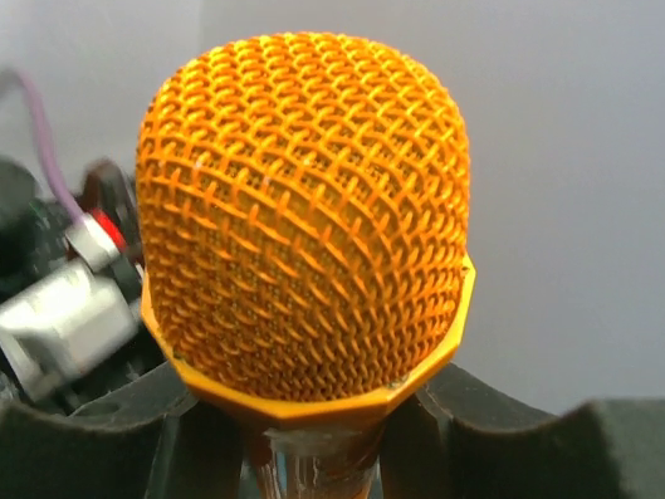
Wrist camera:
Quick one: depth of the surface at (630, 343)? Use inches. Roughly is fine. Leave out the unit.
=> 22
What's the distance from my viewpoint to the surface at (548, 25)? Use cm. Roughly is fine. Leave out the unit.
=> 51
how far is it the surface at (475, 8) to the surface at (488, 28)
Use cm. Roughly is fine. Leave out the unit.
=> 3
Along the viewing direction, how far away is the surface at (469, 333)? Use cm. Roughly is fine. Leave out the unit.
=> 70
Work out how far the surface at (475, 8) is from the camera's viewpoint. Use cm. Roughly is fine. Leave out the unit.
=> 55
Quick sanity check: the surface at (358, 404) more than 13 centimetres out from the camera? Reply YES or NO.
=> NO.
